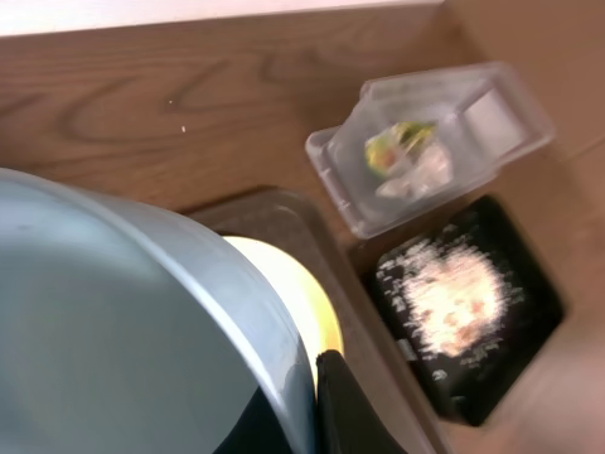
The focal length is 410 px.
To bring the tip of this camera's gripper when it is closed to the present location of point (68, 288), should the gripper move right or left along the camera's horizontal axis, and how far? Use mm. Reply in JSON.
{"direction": "left", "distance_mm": 67}

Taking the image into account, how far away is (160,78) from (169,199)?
14.1 cm

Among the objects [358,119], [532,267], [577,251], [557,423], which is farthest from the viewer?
[577,251]

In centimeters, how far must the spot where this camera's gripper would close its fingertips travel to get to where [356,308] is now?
32.8

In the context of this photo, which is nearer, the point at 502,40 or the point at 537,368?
the point at 537,368

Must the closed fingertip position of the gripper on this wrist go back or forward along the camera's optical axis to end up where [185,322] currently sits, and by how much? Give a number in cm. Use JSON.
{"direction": "forward", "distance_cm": 2.2}

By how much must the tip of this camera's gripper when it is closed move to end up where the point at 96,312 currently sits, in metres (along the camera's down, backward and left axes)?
(-0.009, -0.024, 0.059)

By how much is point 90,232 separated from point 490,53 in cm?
88.2

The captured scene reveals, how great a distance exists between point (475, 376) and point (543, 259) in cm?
26.5

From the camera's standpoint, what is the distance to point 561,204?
713mm

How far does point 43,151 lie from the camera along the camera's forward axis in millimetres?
338

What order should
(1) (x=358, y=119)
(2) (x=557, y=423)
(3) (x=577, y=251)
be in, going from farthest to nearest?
1. (3) (x=577, y=251)
2. (2) (x=557, y=423)
3. (1) (x=358, y=119)

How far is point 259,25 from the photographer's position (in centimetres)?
53.0

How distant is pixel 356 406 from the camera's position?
6.8 centimetres

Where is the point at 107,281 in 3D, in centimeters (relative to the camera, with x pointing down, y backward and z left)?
(1.6, -11.7, 5.6)

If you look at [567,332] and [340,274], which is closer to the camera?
[340,274]

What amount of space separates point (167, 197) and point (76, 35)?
0.623 ft

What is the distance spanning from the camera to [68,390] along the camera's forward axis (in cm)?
12.4

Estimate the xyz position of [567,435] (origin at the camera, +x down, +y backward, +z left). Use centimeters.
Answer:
(25.1, -48.9, -31.9)

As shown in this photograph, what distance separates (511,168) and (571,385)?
34.0cm

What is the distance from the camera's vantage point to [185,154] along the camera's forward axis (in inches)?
15.78

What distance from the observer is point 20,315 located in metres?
0.119

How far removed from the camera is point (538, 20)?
2.383ft

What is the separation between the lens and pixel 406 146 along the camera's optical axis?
0.523 metres

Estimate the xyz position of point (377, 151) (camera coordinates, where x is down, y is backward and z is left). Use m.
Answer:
(-0.091, -0.498, -0.091)

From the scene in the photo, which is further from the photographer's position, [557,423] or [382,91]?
[557,423]

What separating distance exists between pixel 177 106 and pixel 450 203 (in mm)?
374
